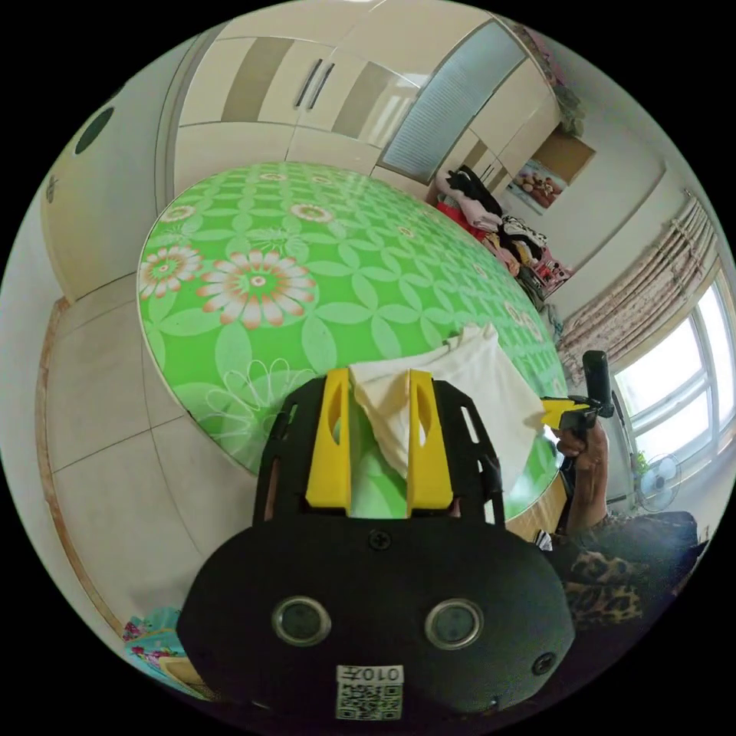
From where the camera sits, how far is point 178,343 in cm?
14.5

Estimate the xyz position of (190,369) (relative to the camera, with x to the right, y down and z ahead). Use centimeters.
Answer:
(-15.0, -0.4, 14.3)

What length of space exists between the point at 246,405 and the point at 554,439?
21.31 inches

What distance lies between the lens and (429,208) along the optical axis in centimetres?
77.3

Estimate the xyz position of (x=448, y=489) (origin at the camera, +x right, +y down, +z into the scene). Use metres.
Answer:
(0.026, 0.038, 0.063)

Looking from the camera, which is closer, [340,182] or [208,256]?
[208,256]

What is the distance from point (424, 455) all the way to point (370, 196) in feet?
2.381

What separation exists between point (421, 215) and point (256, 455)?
82.7 centimetres

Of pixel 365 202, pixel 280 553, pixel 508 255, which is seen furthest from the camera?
pixel 508 255

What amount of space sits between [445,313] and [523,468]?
0.277 m

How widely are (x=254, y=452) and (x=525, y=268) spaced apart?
221.1cm

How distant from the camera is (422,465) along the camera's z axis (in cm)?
7.1

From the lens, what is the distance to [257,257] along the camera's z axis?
0.226 metres

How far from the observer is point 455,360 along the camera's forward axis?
275 mm

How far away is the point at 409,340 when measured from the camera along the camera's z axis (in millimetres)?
265

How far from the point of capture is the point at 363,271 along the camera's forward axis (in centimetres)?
29.6

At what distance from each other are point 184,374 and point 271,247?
0.203 meters

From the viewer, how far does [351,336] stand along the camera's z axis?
0.749 ft

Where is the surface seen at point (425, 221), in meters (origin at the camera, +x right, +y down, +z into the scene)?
(0.183, -0.508, 0.596)

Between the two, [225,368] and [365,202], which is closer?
[225,368]

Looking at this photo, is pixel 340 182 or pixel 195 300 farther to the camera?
pixel 340 182

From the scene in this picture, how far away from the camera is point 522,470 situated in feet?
0.838

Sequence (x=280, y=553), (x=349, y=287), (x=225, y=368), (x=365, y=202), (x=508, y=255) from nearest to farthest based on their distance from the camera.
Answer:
(x=280, y=553), (x=225, y=368), (x=349, y=287), (x=365, y=202), (x=508, y=255)
